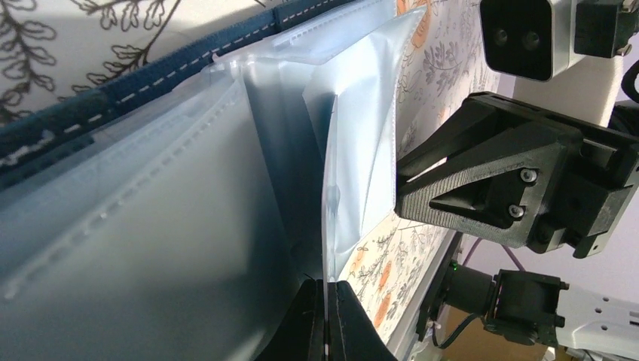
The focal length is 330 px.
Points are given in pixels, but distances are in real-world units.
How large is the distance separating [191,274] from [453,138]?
0.149 meters

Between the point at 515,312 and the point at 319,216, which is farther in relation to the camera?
the point at 515,312

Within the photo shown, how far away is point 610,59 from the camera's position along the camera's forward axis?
0.151m

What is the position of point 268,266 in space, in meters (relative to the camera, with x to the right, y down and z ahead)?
(-0.016, 0.026, 0.099)

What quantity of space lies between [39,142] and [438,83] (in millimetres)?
223

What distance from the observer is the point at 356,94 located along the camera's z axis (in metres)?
0.102

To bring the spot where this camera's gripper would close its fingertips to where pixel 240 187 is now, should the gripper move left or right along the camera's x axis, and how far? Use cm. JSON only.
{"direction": "left", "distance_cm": 2.2}

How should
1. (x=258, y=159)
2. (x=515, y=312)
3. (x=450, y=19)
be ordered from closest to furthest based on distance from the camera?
(x=258, y=159) < (x=450, y=19) < (x=515, y=312)

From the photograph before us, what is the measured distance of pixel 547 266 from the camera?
2.249ft

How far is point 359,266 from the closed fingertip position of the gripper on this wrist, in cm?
8.9

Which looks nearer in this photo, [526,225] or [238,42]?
[238,42]

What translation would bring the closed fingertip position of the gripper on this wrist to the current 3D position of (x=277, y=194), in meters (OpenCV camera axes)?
(-0.014, -0.030, 0.000)

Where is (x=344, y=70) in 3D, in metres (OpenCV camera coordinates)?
(0.007, -0.031, 0.094)

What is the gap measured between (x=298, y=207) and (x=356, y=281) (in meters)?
0.098

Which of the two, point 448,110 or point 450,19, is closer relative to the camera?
point 450,19

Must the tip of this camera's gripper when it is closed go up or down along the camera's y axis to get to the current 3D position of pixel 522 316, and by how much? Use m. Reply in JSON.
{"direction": "down", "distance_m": 0.134}

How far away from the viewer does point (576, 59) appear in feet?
0.486

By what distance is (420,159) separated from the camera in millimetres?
172

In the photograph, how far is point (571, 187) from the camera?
0.157 m

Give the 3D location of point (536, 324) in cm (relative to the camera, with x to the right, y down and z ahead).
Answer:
(25.9, 17.5, 38.8)

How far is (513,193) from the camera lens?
162mm

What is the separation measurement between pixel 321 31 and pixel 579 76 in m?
0.147

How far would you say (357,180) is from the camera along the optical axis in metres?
0.121

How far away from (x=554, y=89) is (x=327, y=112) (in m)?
0.149

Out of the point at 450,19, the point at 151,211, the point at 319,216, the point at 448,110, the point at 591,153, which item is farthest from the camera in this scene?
the point at 448,110

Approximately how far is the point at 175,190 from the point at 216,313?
37 mm

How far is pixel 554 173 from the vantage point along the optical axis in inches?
6.00
